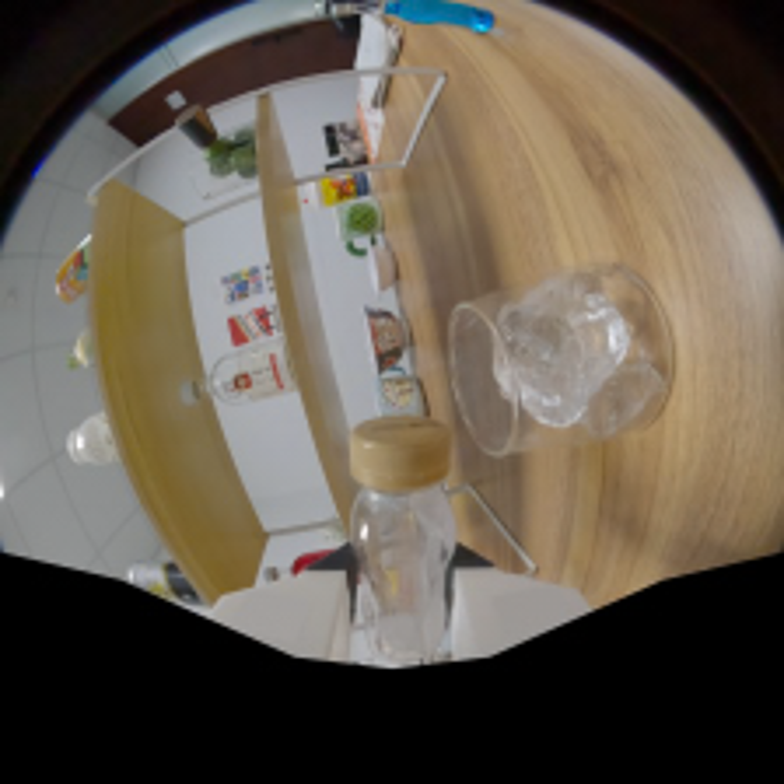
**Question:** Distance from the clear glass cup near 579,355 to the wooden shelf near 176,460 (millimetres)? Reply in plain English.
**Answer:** About 324 millimetres, straight-line.

